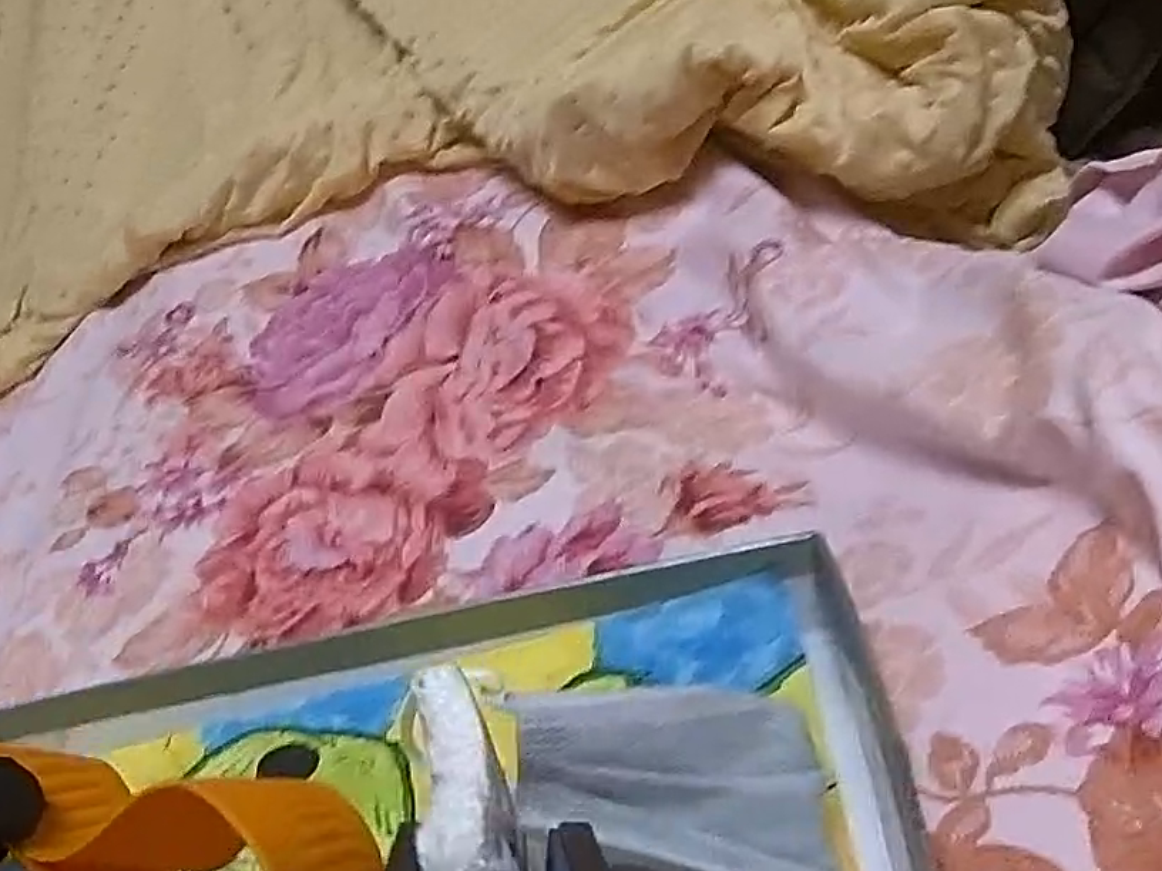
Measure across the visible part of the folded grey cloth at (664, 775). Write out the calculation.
Physical span ≈ 7.5 cm
Edges: (518, 736), (823, 819)
Apparent span = √((823 − 518)² + (819 − 736)²) = 316 px
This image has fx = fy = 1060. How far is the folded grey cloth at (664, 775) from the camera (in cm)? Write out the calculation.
Depth = focal length × physical span / apparent span = 1060 × 7.5 / 316 = 25.2 cm
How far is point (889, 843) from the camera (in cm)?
23.9
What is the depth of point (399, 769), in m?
0.34
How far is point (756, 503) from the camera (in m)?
0.39
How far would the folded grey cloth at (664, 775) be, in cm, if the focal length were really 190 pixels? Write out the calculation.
Depth = focal length × physical span / apparent span = 190 × 7.5 / 316 = 4.5 cm
